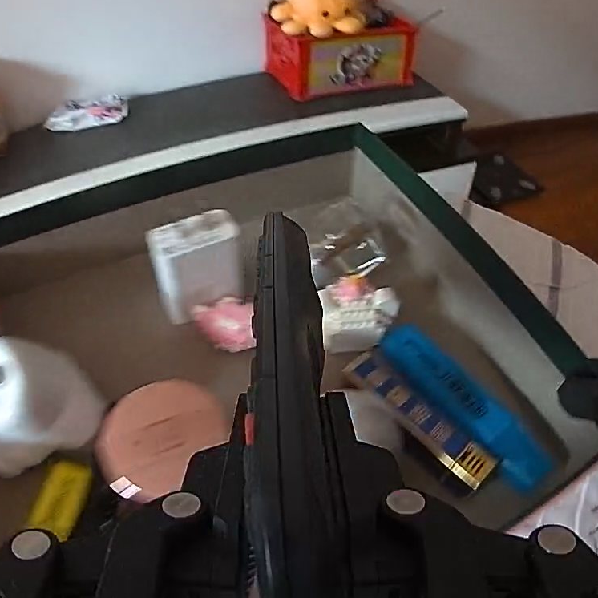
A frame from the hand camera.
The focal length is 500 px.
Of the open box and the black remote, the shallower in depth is the black remote.
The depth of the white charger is 23.2 centimetres.
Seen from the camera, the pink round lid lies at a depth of 16.3 centimetres.
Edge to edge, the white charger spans 4.4 centimetres.
